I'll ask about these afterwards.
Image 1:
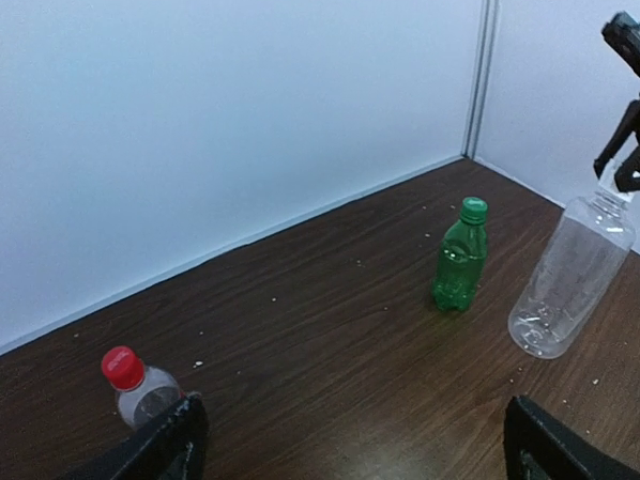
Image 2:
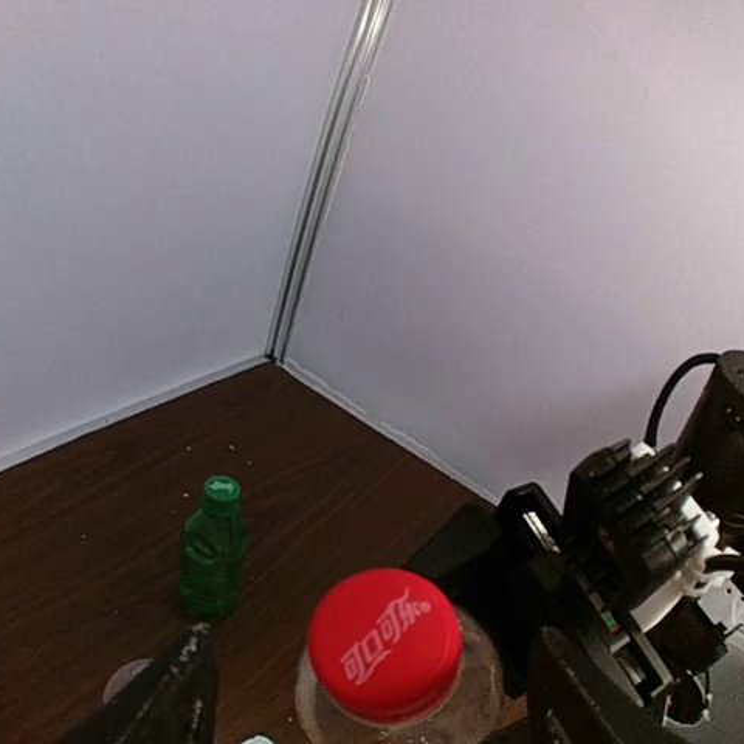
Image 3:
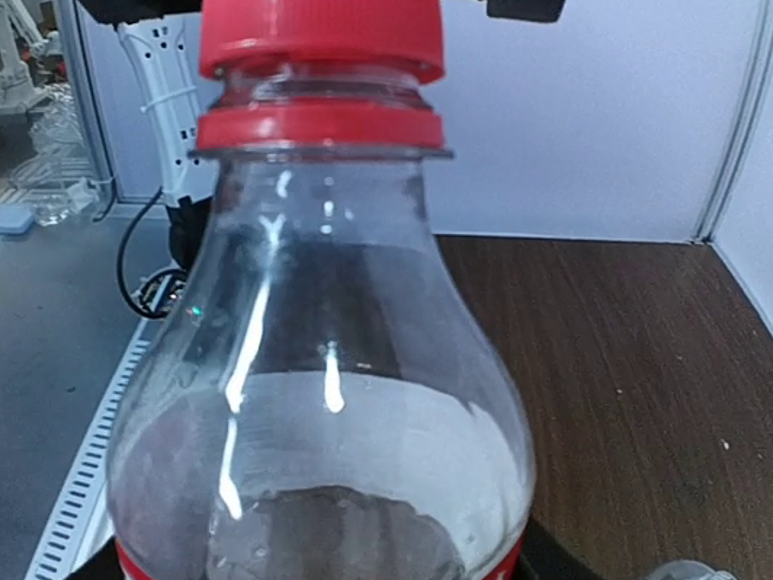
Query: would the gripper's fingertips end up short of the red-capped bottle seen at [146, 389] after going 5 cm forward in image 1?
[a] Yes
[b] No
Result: a
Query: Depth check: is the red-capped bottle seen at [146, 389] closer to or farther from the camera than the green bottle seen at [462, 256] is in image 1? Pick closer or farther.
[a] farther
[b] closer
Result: b
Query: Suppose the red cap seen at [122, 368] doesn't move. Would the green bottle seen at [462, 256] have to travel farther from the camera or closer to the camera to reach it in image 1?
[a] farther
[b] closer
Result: b
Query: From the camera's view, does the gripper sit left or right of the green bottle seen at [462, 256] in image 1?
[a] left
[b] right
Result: a
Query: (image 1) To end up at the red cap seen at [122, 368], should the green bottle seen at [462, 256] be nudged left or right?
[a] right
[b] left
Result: b
